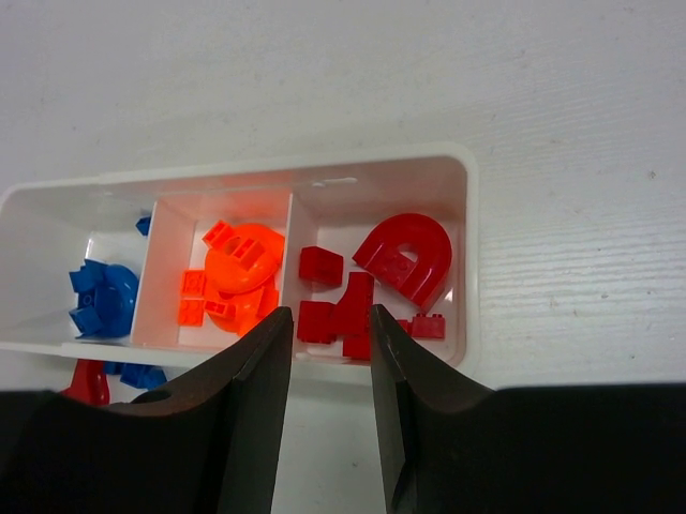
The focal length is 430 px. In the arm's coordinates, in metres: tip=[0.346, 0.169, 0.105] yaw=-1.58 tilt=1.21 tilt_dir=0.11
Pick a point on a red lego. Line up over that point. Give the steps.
Red lego: at (319, 265)
Where the gripper would land: (387, 342)
Error right in the picture ≈ -0.026 m
Error up in the picture ≈ 0.038 m
Picture right, in the arm's axes = (cos(yaw), sin(yaw)) = (cos(-1.58), sin(-1.58)) = (-0.009, -1.000)
Picture up, in the arm's axes = (-sin(yaw), cos(yaw)) = (1.000, -0.009)
Move = error right × picture right + error up × picture up = -0.026 × (-0.009, -1.000) + 0.038 × (1.000, -0.009) = (0.038, 0.026) m
Target = tip + move = (0.346, 0.169) + (0.038, 0.026) = (0.384, 0.195) m
Length of the move = √(0.038² + 0.026²) = 0.046 m
Lined up already (within 0.02 m)? 0.046 ≥ 0.02, so no
